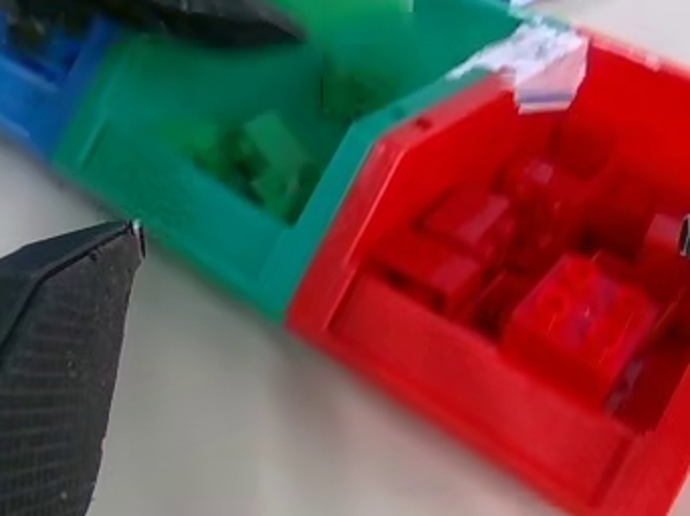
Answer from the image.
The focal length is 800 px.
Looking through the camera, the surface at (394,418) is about 0.252 m away.
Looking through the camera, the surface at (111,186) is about 0.279 m away.
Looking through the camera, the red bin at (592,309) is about 0.222 m away.
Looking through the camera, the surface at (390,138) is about 0.242 m away.
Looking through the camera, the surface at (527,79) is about 0.285 m away.
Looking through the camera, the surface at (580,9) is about 0.552 m away.
